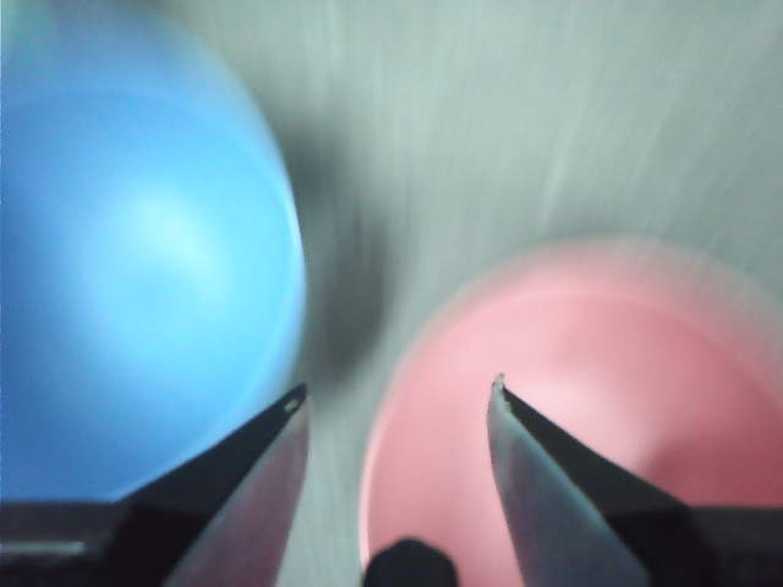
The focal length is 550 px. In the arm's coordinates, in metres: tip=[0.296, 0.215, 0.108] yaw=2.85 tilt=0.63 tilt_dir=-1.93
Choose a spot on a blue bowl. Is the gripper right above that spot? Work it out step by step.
Blue bowl: pixel (136, 270)
Where the gripper would land: (386, 413)
Error right in the image ≈ -0.107 m
Error up in the image ≈ 0.057 m
Image right, in the arm's axes = (cos(yaw), sin(yaw)) = (cos(2.85), sin(2.85)) = (-0.958, 0.287)
Image up, in the arm's axes = (-sin(yaw), cos(yaw)) = (-0.287, -0.958)
Move = error right · image right + error up · image up = -0.107 · (-0.958, 0.287) + 0.057 · (-0.287, -0.958) = (0.086, -0.085) m
New position = tip + move = (0.296, 0.215) + (0.086, -0.085) = (0.382, 0.130) m
Length of the move = √(0.086² + (-0.085)²) = 0.121 m
Lined up (within 0.02 m)? 0.121 ≥ 0.02, so no
